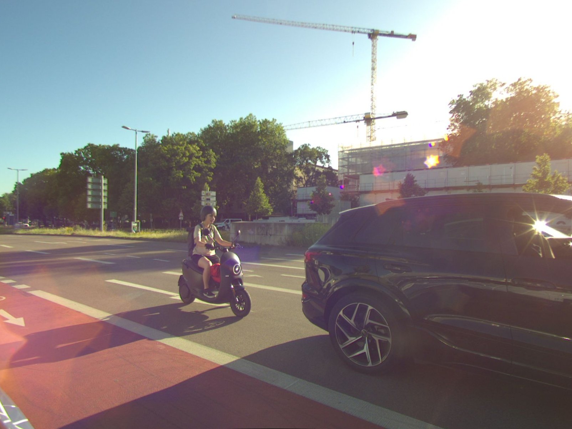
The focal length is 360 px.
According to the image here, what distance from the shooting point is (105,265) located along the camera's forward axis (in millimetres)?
11735

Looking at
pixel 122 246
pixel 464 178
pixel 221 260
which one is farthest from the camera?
pixel 464 178

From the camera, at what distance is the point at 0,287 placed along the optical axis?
7842 mm

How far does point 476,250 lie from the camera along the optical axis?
116 inches

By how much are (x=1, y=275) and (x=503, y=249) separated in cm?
1195

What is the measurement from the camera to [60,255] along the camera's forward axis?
14920 millimetres

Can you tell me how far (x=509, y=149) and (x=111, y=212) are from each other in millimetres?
64168

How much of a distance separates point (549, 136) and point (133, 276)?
185 feet

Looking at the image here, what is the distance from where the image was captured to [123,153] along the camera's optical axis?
76.7 meters

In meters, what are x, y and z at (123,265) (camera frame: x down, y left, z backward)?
(1.61, 5.37, -11.58)

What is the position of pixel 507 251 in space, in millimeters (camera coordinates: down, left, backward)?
(270, -1648, -2725)

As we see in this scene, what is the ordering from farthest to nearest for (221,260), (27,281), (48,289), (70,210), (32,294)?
(70,210), (27,281), (48,289), (32,294), (221,260)

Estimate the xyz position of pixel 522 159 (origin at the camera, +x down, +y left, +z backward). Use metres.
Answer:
(-7.16, -31.38, -48.60)

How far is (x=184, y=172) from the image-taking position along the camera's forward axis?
6486cm

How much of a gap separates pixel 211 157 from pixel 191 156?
179 inches

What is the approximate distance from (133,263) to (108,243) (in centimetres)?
1201

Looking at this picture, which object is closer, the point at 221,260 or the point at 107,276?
the point at 221,260

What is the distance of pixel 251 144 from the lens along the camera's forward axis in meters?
79.4

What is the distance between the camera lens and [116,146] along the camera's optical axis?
76645mm

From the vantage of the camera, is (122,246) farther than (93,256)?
Yes

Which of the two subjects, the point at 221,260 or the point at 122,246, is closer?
the point at 221,260

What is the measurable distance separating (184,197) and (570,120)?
56.8 metres

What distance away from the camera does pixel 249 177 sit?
244ft
